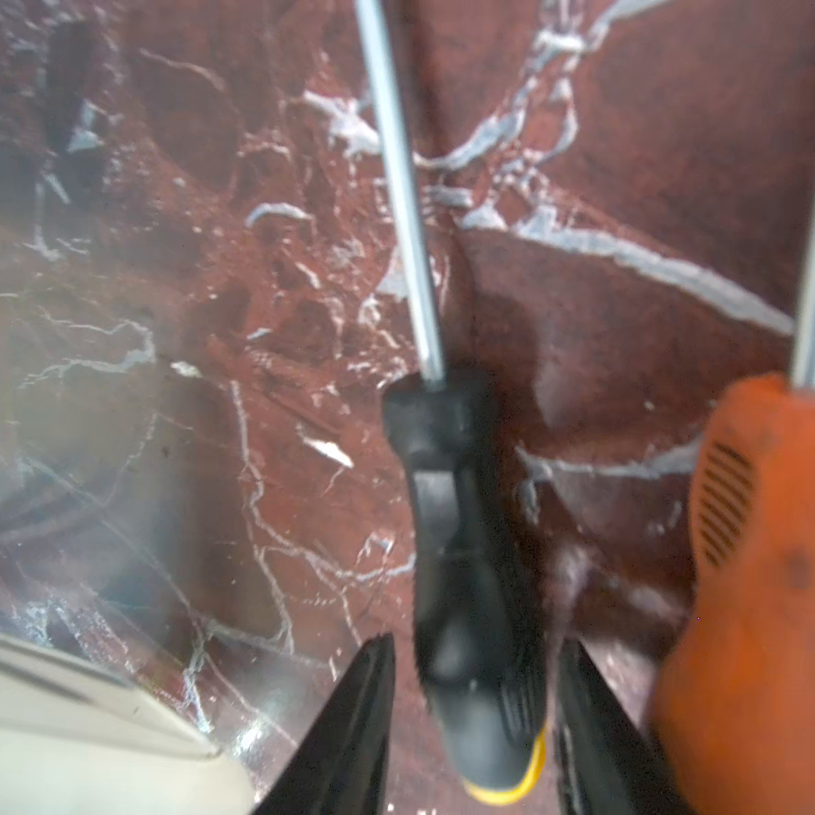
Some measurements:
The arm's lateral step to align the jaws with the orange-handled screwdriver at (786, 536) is 39 mm to the right.
